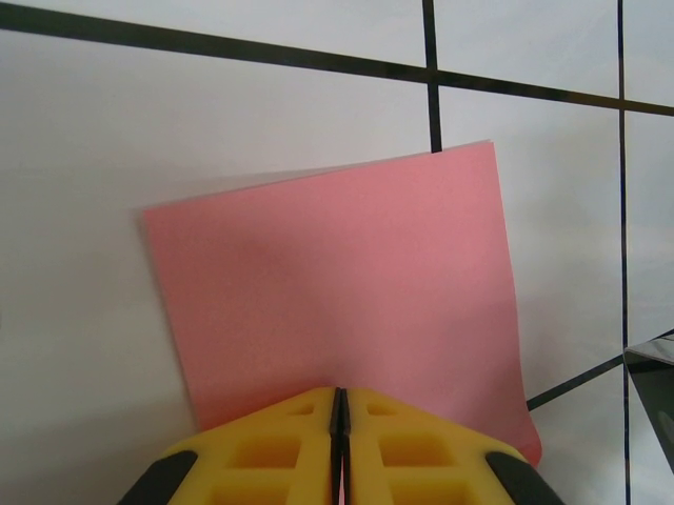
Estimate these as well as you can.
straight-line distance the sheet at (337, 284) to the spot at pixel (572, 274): 10 cm
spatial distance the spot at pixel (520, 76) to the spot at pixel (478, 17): 2 cm
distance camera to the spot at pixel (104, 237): 7 cm
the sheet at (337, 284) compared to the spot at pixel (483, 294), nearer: the sheet at (337, 284)
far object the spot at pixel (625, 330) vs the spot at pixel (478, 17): the spot at pixel (625, 330)
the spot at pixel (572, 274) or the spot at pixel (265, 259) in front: the spot at pixel (265, 259)
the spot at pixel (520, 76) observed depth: 13 cm
